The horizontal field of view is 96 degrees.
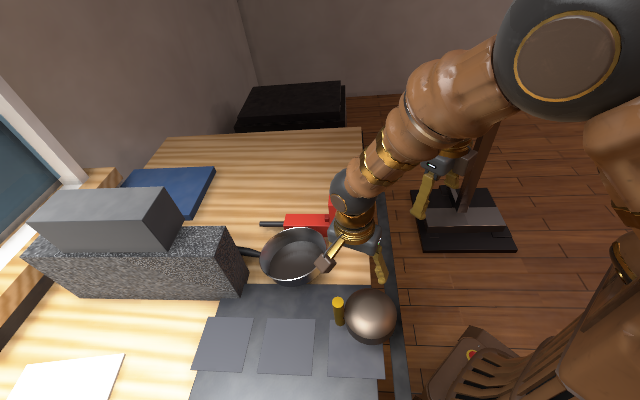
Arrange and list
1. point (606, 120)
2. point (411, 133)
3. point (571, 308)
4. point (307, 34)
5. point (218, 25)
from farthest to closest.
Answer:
1. point (307, 34)
2. point (218, 25)
3. point (571, 308)
4. point (411, 133)
5. point (606, 120)

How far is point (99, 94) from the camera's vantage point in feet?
3.585

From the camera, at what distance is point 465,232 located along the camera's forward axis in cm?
162.1

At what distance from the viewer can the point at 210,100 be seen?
1.948 meters

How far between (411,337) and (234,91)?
2137 mm

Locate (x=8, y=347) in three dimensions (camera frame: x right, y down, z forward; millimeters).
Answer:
(-728, 345, 677)

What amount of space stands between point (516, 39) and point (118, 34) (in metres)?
1.512

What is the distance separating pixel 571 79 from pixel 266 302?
2.161 ft

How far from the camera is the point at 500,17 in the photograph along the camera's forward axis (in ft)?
7.900

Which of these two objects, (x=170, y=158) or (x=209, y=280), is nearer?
(x=209, y=280)

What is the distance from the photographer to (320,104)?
5.940ft

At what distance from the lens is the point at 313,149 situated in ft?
3.654

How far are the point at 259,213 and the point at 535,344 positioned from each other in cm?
128.0

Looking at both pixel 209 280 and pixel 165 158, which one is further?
pixel 165 158

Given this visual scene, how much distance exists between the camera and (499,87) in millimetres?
199

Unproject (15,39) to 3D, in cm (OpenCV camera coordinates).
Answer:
(-86.6, -45.6, 82.3)

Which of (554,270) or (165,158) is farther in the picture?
(554,270)

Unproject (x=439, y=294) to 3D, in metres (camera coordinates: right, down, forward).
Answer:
(0.586, 0.463, 1.420)

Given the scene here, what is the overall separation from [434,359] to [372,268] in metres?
0.496

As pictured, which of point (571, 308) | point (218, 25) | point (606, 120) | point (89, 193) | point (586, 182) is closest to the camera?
point (606, 120)

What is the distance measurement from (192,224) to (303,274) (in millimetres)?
416

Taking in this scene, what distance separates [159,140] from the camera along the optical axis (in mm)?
1425

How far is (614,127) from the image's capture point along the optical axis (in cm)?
15.0
